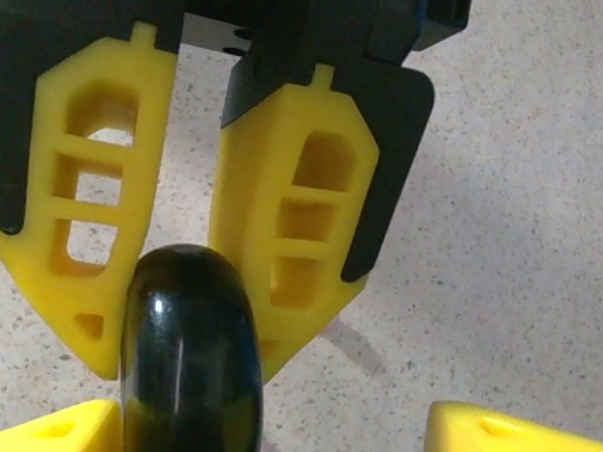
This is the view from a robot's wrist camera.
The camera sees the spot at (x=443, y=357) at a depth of 39.0 cm.
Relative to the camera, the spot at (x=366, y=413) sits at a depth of 35.6 cm.
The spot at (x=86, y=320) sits 9.4 cm from the camera.
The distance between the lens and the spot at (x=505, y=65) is 48.9 cm.
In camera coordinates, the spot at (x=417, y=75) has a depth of 9.2 cm.
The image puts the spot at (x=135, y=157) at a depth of 8.5 cm.
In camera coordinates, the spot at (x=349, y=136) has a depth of 9.3 cm.
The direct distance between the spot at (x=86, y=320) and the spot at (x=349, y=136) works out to 5.5 cm.
